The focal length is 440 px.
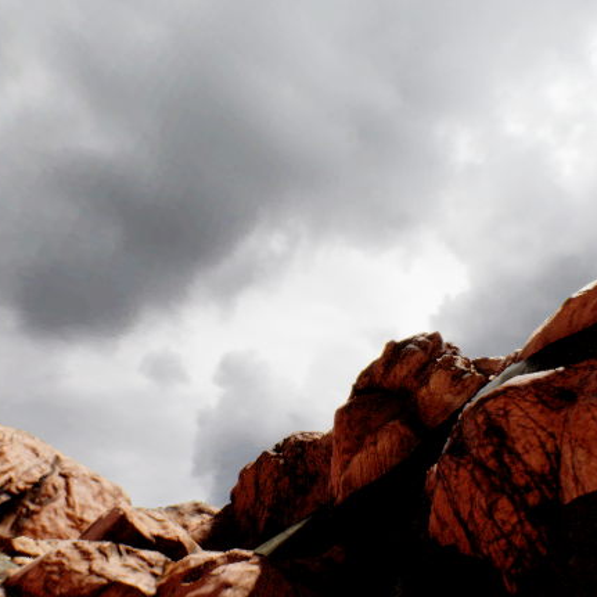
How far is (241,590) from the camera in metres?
16.3

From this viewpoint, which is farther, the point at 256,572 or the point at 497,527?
the point at 256,572

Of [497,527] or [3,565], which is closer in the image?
[497,527]

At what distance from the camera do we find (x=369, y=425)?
28492mm

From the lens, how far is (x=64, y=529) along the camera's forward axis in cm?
6058

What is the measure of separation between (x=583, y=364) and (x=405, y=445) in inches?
629

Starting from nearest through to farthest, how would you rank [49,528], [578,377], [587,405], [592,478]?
1. [592,478]
2. [587,405]
3. [578,377]
4. [49,528]

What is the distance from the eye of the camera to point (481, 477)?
11497 millimetres

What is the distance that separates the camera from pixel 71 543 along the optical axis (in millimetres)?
20943

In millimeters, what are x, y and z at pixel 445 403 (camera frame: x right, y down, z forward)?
(8245, 5945, 24298)

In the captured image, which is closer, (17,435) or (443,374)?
(443,374)

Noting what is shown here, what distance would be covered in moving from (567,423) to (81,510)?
232 feet

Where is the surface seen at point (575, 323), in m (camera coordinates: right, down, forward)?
(8.92, 0.84, 13.92)

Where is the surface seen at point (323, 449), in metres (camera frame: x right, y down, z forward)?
(2.67, 15.58, 44.85)

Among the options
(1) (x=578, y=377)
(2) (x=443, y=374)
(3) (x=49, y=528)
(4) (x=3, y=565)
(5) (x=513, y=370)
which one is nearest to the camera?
(1) (x=578, y=377)

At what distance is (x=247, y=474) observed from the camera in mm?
50281

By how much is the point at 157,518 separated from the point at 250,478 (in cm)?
2337

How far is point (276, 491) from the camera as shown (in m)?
43.2

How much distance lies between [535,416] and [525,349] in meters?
6.06

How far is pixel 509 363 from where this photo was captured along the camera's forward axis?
2298 cm

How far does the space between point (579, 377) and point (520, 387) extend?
149 centimetres

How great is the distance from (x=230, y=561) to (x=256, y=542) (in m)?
22.3

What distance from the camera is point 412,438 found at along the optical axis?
2570 centimetres
